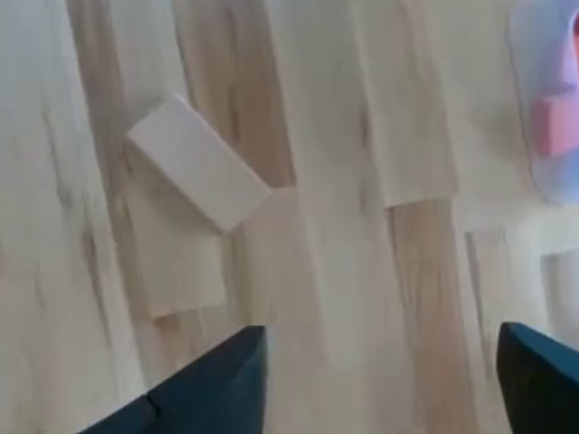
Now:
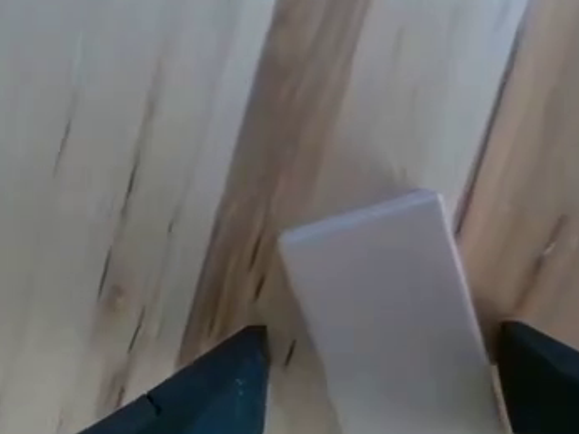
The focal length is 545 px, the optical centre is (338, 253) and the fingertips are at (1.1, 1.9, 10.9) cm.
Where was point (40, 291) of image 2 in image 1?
[34, 219]
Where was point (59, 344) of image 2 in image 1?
[54, 244]
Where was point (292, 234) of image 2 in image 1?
[130, 132]
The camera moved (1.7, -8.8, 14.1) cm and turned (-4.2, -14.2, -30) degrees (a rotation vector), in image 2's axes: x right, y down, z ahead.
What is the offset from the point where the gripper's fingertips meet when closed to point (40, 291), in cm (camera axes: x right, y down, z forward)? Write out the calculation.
Same point in image 1: (34, 219)
Lens distortion: small
Corrected for the turn = (34, 219) rotated by (4.2, 14.2, 30) degrees = (245, 81)
Shift in y = 81 - 291 = -210 px
Pixels from centre = 81 - 253 = -172 px
Depth = (focal length · move down - pixels from centre · move ahead) / shift = (545 · (-8.8) - (-172) · 14.1) / (-210) = (-4796 - (-2425.2)) / (-210) = -2370.8 / (-210) = 11.3 cm
Right of the camera = (x - centre x) · depth / focal length = (40 - 338) · 11.3 / 545 = -6.2 cm
Down from the camera = (y - centre y) · depth / focal length = (291 - 253) · 11.3 / 545 = 0.8 cm
From the fingertips = (right, down, depth) - fingertips = (-6.2, 0.8, 11.3) - (1.1, 1.9, 10.9) = (-7.3, -1.1, 0.4) cm
Would the fingertips close on that exact spot? no
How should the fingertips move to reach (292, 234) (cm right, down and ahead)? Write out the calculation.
Same point in image 1: (130, 132)
Lens distortion: small
Corrected for the turn = (130, 132) rotated by (4.2, 14.2, 30) degrees = (360, 45)
Shift in y = 45 - 234 = -189 px
Pixels from centre = 45 - 253 = -208 px
Depth = (focal length · move down - pixels from centre · move ahead) / shift = (545 · (-8.8) - (-208) · 14.1) / (-189) = (-4796 - (-2932.8)) / (-189) = -1863.2 / (-189) = 9.9 cm
Right of the camera = (x - centre x) · depth / focal length = (292 - 338) · 9.9 / 545 = -0.8 cm
Down from the camera = (y - centre y) · depth / focal length = (234 - 253) · 9.9 / 545 = -0.3 cm
From the fingertips = (right, down, depth) - fingertips = (-0.8, -0.3, 9.9) - (1.1, 1.9, 10.9) = (-1.9, -2.2, -1.0) cm
Would the fingertips close on that exact spot? no
